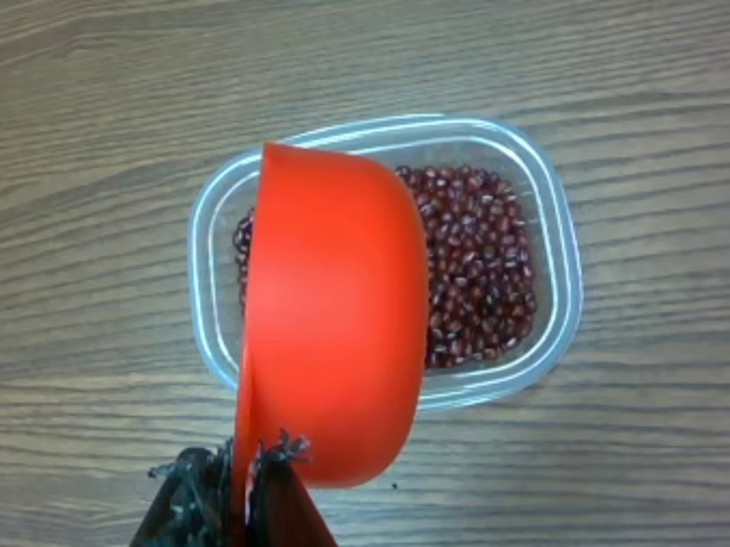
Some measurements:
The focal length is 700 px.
Operator: Distance of the spot at (539, 541) relative to the spot at (410, 332)? Give it in centimeters. Digits only.
Robot: 27.0
Operator: Please determine how far apart the spot at (141, 108) and the spot at (362, 216) are. Give it in centimeters. Digits only.
Robot: 32.3
Operator: Quick one: depth of the spot at (362, 216)? Give it in centimeters. Digits only.
Robot: 11.1
Operator: whats closer to the camera the spot at (67, 405) or the spot at (410, 332)
Robot: spot at (410, 332)
Operator: Of the two, the spot at (321, 494) and the spot at (498, 390), which one is farther back?
Robot: spot at (321, 494)
